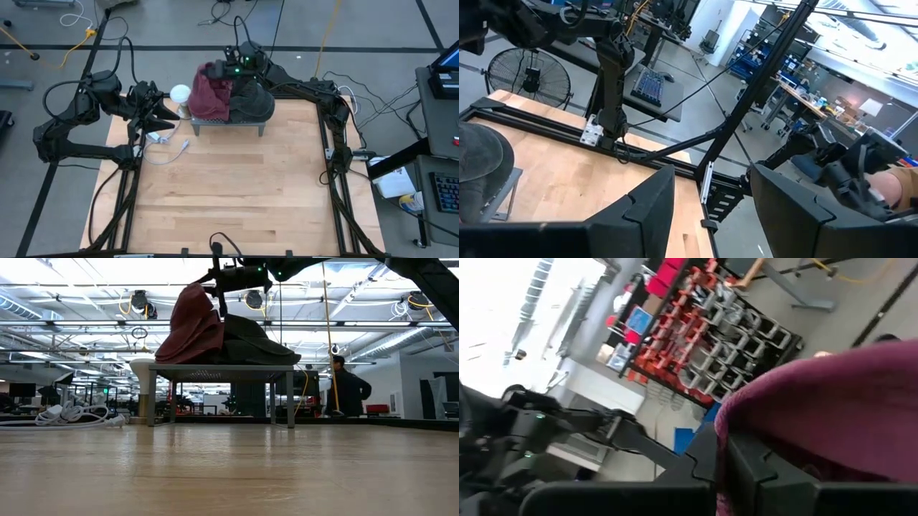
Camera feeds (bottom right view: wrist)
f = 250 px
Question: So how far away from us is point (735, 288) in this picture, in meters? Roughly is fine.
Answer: ~2.04 m

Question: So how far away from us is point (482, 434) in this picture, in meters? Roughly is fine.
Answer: ~0.24 m

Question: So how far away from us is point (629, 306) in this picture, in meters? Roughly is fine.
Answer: ~4.12 m

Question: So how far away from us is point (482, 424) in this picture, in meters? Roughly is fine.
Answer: ~0.25 m

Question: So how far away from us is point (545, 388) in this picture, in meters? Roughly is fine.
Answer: ~4.84 m

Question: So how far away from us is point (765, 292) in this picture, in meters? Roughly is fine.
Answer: ~3.39 m

